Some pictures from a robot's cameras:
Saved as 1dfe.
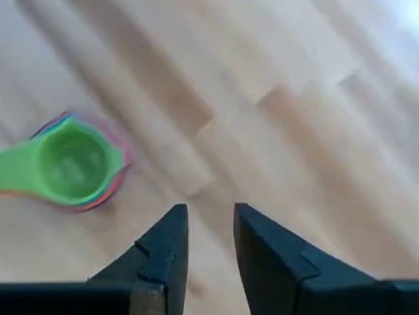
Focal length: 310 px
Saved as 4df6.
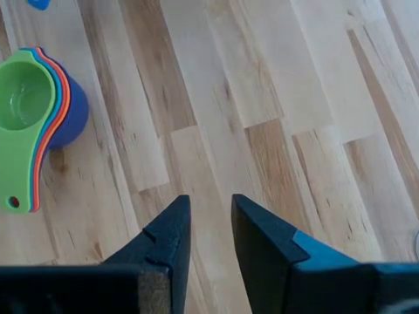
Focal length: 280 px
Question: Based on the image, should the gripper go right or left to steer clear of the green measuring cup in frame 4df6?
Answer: Right

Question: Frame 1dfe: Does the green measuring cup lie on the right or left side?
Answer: Left

